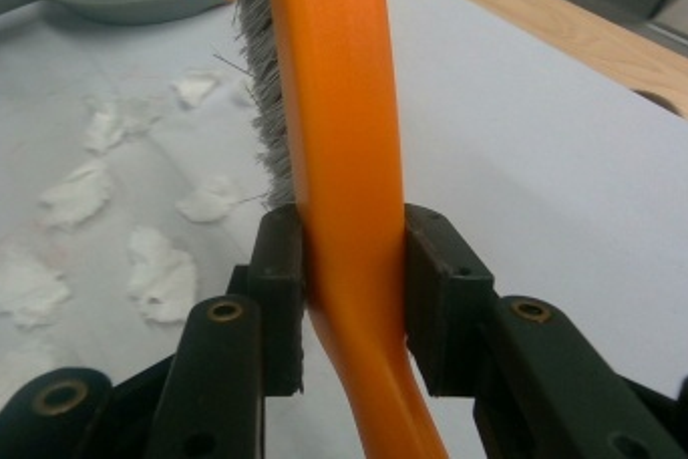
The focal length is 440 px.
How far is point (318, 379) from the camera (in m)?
0.217
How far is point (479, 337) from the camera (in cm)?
7.3
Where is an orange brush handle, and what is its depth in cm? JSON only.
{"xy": [330, 19], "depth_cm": 8.1}
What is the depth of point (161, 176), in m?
0.293
